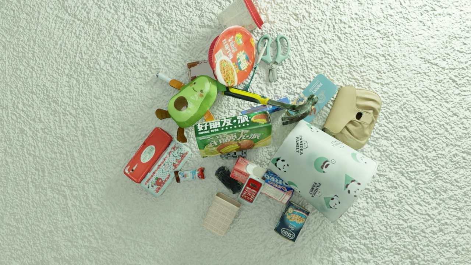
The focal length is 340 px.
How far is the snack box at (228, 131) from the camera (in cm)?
107.6
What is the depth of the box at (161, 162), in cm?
114.9
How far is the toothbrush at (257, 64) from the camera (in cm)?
114.7
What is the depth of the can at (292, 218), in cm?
108.3
